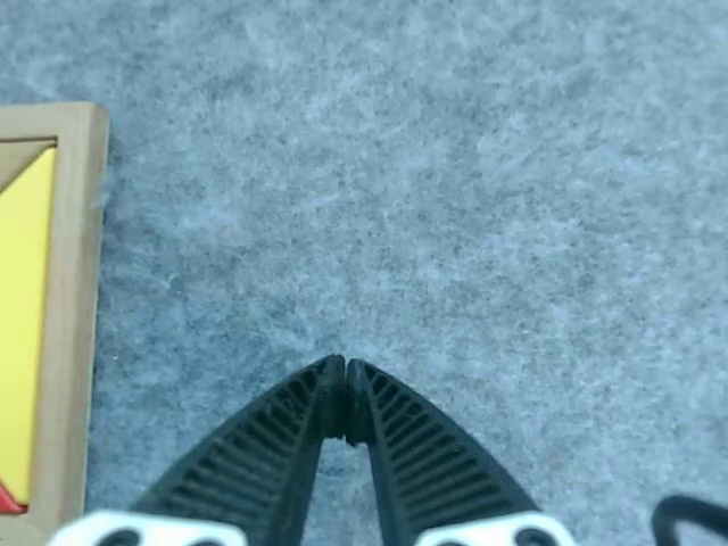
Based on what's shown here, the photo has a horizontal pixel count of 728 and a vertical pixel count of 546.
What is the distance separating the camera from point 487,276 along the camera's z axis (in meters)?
0.139

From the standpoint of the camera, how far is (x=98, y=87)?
15.7 centimetres

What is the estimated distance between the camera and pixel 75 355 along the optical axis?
137 mm

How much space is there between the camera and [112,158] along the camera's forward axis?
153mm

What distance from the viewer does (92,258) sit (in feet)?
0.473

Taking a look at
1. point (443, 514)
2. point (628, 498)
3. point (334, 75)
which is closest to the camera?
point (443, 514)

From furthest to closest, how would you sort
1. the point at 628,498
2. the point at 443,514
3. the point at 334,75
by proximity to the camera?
the point at 334,75, the point at 628,498, the point at 443,514

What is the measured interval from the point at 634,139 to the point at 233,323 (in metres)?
0.121

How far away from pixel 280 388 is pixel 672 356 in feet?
0.324

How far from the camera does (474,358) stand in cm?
13.6

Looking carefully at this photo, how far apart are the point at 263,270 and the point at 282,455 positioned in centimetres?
6.3

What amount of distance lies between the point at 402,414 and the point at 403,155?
0.245 feet

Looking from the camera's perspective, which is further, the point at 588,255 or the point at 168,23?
the point at 168,23

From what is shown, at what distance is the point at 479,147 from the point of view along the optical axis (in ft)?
0.472

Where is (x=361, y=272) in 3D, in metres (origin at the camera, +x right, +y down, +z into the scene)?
(-0.005, 0.000, 0.141)

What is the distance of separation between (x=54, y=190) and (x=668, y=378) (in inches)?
6.75

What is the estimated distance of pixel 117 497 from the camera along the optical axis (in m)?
0.138

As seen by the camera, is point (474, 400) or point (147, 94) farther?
point (147, 94)

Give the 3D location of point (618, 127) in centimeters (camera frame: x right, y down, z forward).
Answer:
(6.6, -4.0, 14.2)

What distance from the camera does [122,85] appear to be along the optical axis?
156 mm

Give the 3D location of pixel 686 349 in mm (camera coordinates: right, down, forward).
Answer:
(79, 19, 132)

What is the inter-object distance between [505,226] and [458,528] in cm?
8.4

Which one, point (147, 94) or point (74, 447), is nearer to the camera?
point (74, 447)
